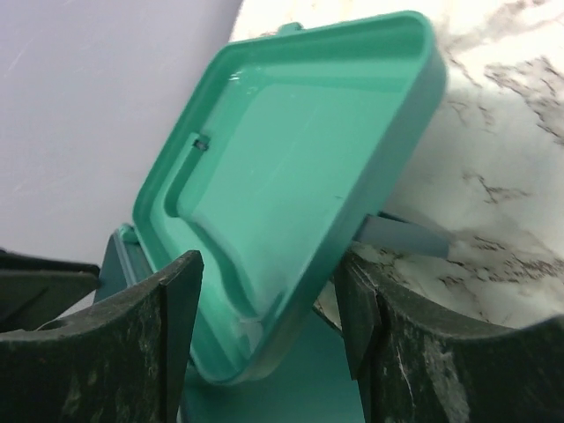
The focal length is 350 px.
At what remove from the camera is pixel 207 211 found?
0.23 metres

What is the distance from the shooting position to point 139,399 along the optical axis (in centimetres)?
8.1

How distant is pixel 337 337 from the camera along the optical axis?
0.22 m

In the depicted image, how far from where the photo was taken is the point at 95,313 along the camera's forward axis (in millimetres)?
82

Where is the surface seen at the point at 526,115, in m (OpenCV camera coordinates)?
(0.117, -0.047, 0.165)

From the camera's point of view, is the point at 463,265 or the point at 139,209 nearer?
the point at 463,265

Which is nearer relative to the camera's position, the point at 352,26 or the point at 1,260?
the point at 352,26

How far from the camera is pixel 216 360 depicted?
5.67 inches

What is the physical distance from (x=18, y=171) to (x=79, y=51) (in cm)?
19.1

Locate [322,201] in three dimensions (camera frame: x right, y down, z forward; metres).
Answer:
(0.018, -0.005, 0.156)

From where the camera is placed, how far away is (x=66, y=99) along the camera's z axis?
46.7cm

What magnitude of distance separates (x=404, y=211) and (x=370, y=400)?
13.9 centimetres

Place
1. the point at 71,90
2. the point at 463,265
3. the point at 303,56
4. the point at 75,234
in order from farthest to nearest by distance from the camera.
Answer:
the point at 75,234 > the point at 71,90 > the point at 303,56 > the point at 463,265

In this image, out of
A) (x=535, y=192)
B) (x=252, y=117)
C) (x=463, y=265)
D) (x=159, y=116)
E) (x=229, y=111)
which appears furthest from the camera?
(x=159, y=116)

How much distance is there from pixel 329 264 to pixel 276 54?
16.1 cm

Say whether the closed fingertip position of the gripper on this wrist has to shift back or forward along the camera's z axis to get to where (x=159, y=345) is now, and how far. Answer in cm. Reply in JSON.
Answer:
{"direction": "back", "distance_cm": 5.5}

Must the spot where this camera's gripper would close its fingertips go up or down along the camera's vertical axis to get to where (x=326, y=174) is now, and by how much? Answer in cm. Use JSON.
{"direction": "up", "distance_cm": 3.6}

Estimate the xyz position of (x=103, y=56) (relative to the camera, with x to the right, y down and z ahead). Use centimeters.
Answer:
(-24.2, -21.0, 46.2)

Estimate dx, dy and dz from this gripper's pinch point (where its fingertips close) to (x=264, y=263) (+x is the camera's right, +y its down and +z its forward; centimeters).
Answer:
(-0.2, 0.6, 1.9)

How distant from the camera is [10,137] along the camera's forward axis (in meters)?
0.46

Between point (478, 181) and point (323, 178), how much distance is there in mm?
85

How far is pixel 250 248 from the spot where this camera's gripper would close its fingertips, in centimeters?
3.5

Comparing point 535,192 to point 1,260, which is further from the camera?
point 1,260

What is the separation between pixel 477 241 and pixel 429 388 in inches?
5.32

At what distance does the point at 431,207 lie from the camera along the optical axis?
0.651 ft

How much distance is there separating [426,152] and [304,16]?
218mm

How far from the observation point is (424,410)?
6.7 centimetres
